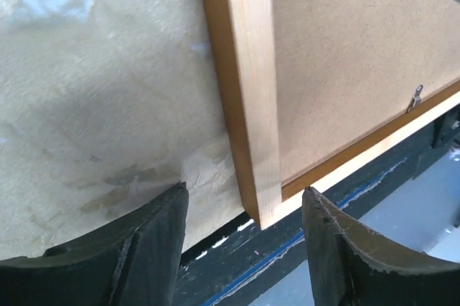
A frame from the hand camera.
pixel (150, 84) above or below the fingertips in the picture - Above.
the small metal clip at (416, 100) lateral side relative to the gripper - Right.
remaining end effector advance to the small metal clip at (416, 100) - 3 in.
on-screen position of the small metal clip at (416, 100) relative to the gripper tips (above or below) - Above.
